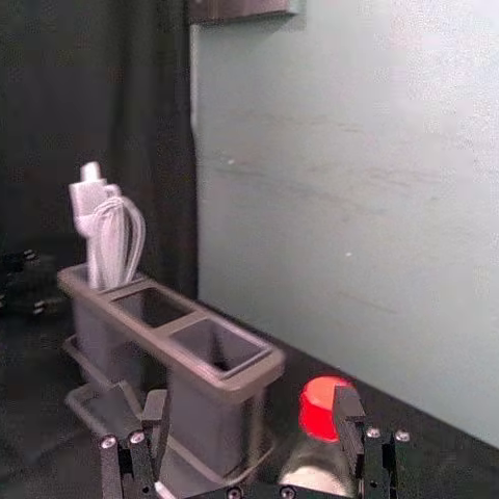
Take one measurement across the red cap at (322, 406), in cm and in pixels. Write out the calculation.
Actual size ≈ 3.6 cm
Endpoints: (312, 436), (333, 376)
Size in the image = √((333 - 312)² + (436 - 376)²) = 64 px
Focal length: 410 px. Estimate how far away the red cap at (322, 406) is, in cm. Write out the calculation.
Distance = focal length · actual size / size in the image = 410 · 3.6 / 64 = 23.1 cm
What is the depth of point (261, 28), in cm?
81.6
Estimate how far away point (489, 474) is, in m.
0.393
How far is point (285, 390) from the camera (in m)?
0.502
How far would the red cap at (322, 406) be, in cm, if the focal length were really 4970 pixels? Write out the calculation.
Distance = focal length · actual size / size in the image = 4970 · 3.6 / 64 = 279.6 cm
